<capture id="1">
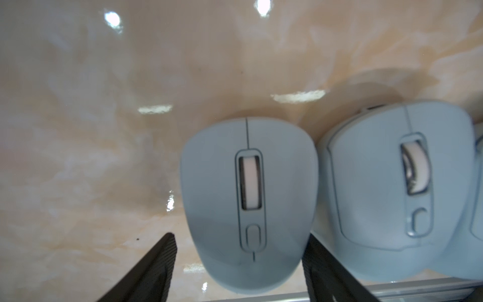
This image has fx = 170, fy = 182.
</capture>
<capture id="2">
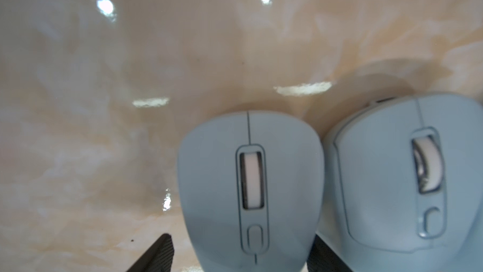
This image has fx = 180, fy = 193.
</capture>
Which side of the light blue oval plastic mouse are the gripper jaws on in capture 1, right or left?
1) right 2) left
2
